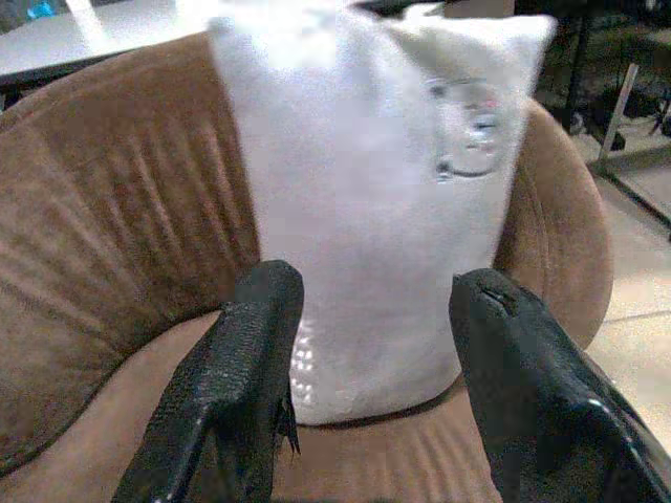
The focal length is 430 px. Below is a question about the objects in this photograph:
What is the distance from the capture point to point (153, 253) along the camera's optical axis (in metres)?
0.585

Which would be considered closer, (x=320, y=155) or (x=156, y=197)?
(x=320, y=155)

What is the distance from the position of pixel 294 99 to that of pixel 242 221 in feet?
0.924

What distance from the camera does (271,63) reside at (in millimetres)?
342

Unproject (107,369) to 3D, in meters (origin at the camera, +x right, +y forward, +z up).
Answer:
(-0.321, 0.589, -0.165)

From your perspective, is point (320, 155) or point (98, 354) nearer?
point (320, 155)

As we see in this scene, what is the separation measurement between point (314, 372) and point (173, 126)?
0.367m

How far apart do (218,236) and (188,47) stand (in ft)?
0.849

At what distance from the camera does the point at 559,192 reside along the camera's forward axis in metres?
0.452

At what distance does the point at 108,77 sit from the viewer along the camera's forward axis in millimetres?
562

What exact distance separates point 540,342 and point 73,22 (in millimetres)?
1246

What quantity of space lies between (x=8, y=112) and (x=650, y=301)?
1227 mm

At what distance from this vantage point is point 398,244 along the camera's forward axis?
380mm

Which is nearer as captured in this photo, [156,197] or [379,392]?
[379,392]

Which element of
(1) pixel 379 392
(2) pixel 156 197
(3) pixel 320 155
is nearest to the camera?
(3) pixel 320 155

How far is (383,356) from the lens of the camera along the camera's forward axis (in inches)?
17.12

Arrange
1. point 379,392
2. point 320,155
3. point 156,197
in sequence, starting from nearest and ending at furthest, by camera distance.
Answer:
point 320,155, point 379,392, point 156,197

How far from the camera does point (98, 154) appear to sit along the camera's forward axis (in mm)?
549

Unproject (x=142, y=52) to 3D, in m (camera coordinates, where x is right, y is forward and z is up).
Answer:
(-0.269, 0.579, 0.270)

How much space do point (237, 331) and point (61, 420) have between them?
1.999ft

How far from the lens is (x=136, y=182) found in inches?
22.12

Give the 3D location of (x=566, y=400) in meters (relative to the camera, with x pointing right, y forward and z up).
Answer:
(0.032, 0.060, -0.021)

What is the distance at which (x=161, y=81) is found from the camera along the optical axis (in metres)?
0.561
